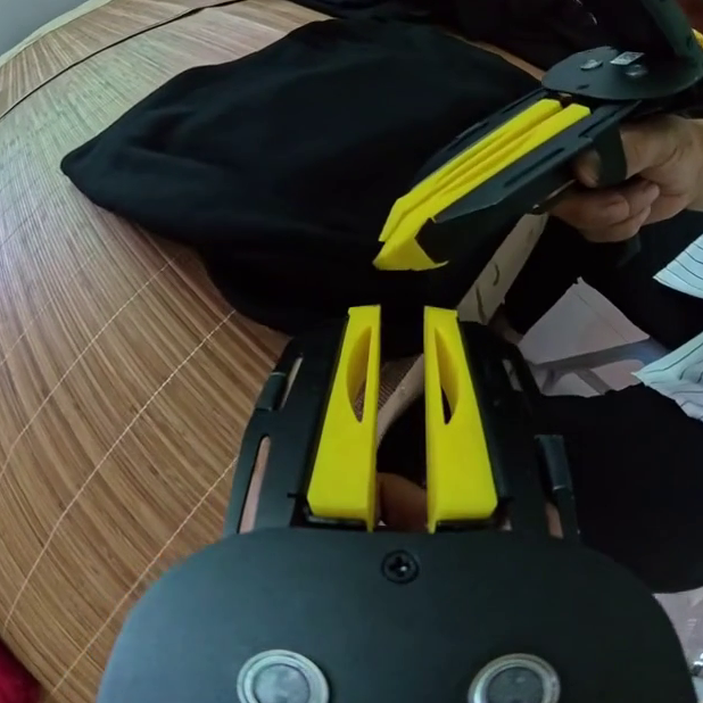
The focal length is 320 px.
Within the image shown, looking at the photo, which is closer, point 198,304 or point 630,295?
point 198,304

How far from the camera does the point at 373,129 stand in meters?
0.266

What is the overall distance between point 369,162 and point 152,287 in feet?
0.687

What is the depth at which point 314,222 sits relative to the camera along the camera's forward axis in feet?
0.738

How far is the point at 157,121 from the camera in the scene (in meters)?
0.242

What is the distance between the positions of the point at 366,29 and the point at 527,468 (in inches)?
23.79

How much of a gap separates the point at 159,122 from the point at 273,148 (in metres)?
0.139

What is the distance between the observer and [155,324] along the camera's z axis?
0.218 metres

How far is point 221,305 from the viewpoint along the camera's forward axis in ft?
0.745

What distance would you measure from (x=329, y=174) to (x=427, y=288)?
127 mm

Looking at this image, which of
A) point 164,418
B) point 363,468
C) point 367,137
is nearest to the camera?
point 363,468

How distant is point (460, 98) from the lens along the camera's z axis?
0.998ft

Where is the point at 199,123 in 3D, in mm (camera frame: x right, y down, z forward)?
(-156, -211, 244)

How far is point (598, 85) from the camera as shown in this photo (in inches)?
2.96

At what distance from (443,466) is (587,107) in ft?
0.476

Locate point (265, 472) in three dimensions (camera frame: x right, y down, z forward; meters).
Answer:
(-0.021, 0.029, 0.073)

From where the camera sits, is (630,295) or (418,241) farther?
(630,295)

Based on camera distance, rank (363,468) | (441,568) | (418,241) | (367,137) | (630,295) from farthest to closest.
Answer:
(630,295), (367,137), (418,241), (363,468), (441,568)

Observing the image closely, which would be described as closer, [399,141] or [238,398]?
[238,398]

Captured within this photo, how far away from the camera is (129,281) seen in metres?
0.226

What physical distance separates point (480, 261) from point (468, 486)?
0.229 metres

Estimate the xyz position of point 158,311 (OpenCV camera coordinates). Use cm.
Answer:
(-14.7, -2.7, 22.1)

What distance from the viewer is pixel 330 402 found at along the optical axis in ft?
0.285
